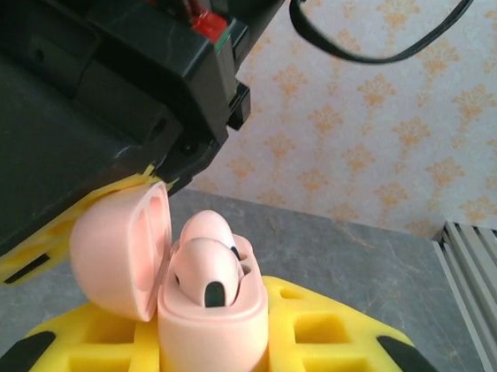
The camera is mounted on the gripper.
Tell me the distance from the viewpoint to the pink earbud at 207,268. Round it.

~6 centimeters.

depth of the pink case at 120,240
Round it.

~6 centimeters.

